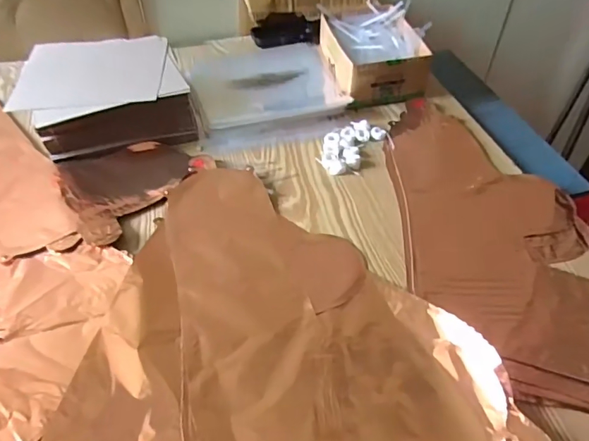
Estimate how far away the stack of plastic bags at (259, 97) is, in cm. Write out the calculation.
Edge pixels: (194, 104), (327, 70)
Real size: about 21.6 cm
Size in pixels = sqrt((327 - 194)^2 + (104 - 70)^2) = 137 px
Focal length: about 450 px
Depth = focal length * real size / size in pixels = 450 * 21.6 / 137 = 70.9 cm
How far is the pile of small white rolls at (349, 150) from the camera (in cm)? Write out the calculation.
Edge pixels: (368, 121), (327, 172)
Real size: about 9.0 cm
Size in pixels = sqrt((368 - 327)^2 + (172 - 121)^2) = 65 px
Depth = focal length * real size / size in pixels = 450 * 9.0 / 65 = 62.3 cm
